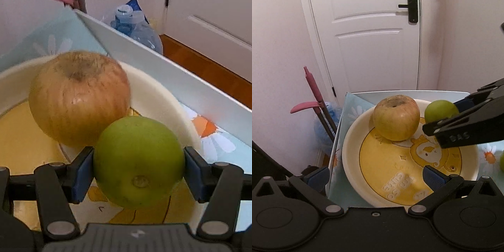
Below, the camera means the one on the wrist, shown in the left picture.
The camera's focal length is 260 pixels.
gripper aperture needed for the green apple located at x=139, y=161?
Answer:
4.5 centimetres
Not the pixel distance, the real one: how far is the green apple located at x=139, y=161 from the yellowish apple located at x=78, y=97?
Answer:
6.4 centimetres
